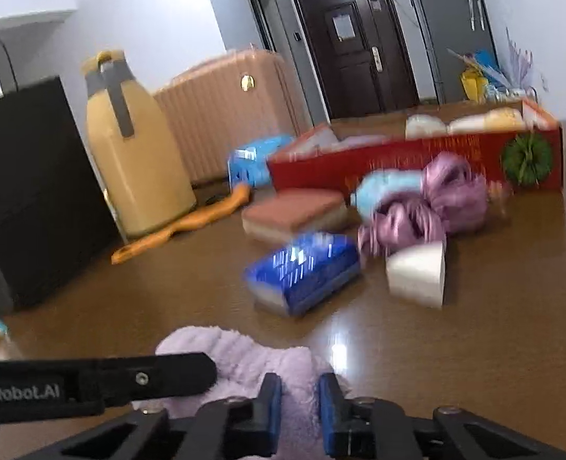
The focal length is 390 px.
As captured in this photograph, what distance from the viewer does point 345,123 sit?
63.3 centimetres

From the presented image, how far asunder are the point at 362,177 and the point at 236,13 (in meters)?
3.253

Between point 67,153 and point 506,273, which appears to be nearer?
point 506,273

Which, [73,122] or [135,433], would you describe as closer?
[135,433]

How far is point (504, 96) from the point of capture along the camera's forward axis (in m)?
1.805

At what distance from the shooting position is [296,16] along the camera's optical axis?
4.488m

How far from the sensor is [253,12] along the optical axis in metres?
3.398

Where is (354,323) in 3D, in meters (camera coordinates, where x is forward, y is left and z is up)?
(0.240, -0.045, -0.059)

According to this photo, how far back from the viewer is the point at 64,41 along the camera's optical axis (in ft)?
10.241

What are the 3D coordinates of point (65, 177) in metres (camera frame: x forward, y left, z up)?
(0.588, 0.365, 0.101)

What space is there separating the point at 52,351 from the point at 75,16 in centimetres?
389.3

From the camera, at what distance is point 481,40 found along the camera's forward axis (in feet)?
8.257

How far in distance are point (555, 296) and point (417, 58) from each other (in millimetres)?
4793

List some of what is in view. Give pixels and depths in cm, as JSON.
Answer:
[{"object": "black bag", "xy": [20, 190], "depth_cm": 50.2}]

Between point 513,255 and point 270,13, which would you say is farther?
point 270,13

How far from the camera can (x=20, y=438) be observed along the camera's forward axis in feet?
0.711

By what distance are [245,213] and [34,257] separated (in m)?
0.353

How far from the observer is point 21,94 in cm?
51.2
